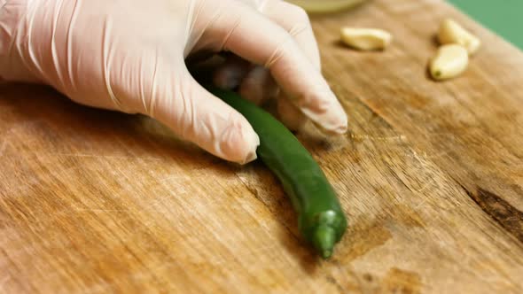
What's the spatial distance between point (x=499, y=228) and the green chili pepper at (x=294, y=176)?
9.9 cm.
What's the camera's distance to point (x=499, y=228)?
41.6 cm.
Where along the depth axis is the peeled garlic clove at (x=365, y=38), counting from the camera?
53.1 cm.
please estimate depth for the green chili pepper at (x=294, y=176)
41.1 cm.
